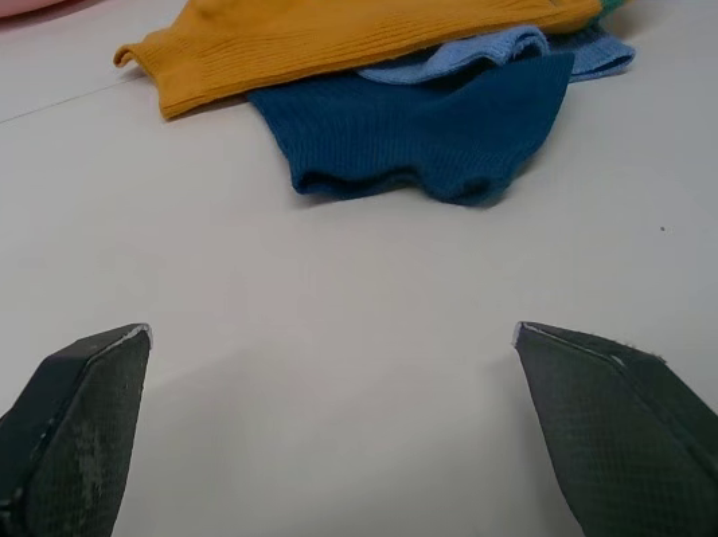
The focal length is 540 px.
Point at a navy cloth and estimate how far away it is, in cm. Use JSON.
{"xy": [453, 136], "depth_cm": 16.0}
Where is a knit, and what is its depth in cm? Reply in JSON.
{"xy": [248, 34], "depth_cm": 23.6}
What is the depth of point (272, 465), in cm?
10.4
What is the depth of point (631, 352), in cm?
7.3
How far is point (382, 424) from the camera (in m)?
0.107
